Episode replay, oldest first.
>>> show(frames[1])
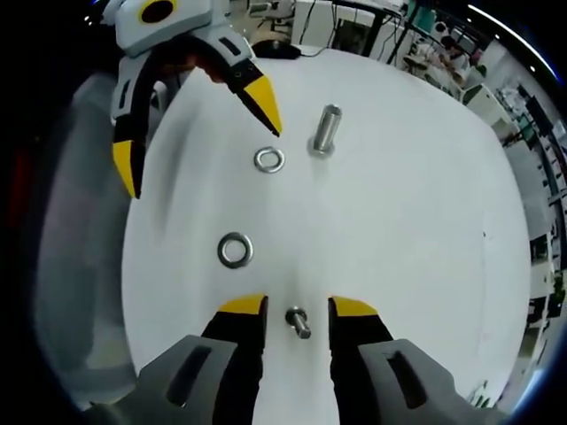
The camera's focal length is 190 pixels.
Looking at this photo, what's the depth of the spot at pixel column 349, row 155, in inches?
Somewhere near 8.8 inches.
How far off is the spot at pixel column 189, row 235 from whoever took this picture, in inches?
7.0 inches from the camera.
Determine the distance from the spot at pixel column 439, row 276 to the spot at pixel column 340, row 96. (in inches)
Close to 12.5 inches.
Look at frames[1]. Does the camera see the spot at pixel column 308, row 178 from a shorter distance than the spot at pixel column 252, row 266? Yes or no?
No
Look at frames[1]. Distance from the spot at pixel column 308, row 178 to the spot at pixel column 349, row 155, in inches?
About 2.7 inches, straight-line.
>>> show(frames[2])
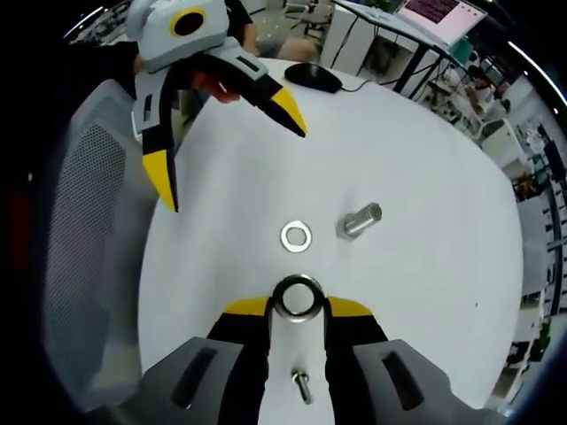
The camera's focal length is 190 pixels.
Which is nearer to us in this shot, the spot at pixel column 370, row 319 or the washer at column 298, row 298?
Closer: the spot at pixel column 370, row 319
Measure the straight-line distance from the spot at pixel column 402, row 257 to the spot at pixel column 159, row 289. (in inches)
Roughly 12.4 inches.
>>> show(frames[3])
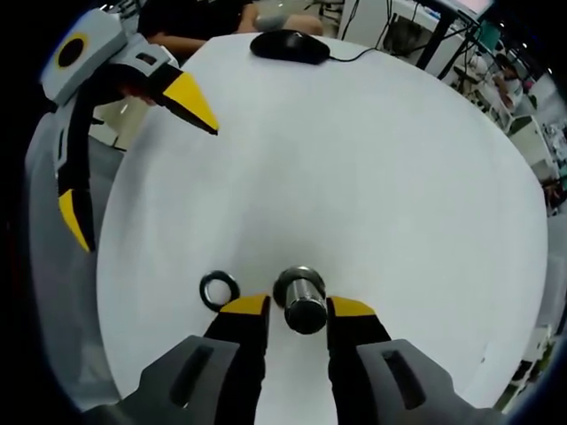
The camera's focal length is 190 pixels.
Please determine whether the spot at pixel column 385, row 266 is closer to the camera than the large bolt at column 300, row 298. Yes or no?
No
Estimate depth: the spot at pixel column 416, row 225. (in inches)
Looks like 5.6 inches.
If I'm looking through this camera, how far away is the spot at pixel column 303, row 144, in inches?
About 6.2 inches.
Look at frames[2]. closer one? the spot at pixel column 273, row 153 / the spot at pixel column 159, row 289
The spot at pixel column 159, row 289 is in front.
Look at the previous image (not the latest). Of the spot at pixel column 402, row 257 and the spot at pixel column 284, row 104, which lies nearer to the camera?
It's the spot at pixel column 284, row 104.
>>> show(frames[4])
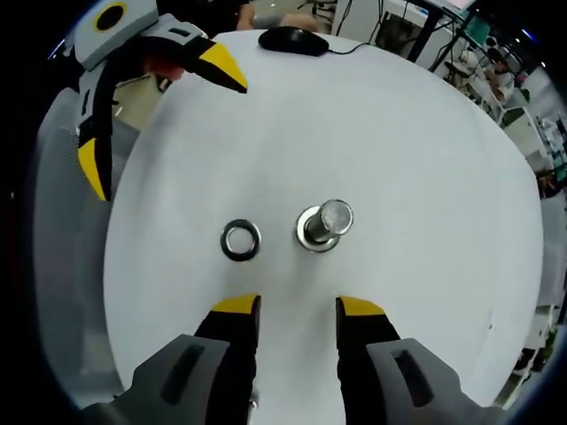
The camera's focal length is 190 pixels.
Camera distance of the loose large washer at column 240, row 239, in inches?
About 6.0 inches from the camera.
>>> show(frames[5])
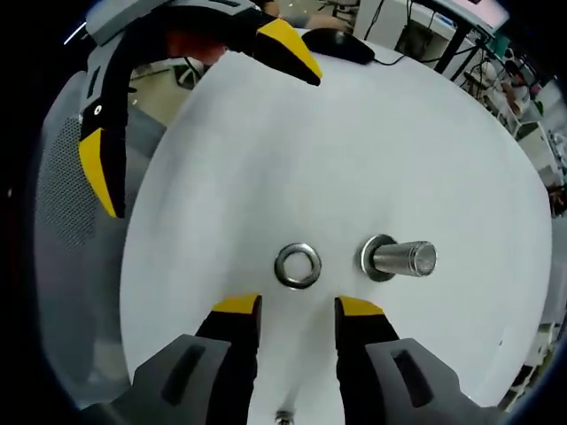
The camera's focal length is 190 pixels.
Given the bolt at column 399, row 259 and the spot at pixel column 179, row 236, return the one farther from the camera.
It's the spot at pixel column 179, row 236.
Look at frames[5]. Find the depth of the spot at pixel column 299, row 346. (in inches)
Roughly 5.0 inches from the viewpoint.
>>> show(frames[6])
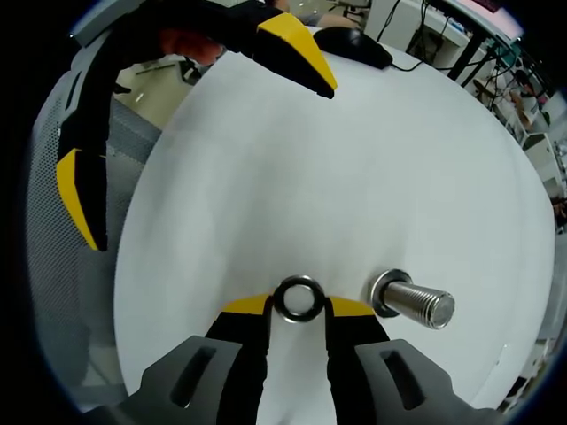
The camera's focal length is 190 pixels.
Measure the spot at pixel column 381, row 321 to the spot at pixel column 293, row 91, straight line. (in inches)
8.7 inches
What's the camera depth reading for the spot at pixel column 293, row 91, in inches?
Estimated at 6.2 inches.
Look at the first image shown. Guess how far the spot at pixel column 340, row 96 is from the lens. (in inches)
Looks like 10.3 inches.
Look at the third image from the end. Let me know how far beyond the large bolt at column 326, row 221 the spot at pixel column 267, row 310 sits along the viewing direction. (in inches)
Around 2.1 inches, I think.
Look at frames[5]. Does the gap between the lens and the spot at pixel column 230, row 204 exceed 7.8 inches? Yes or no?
No
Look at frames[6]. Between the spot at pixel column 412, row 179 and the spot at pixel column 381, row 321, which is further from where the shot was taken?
It's the spot at pixel column 412, row 179.
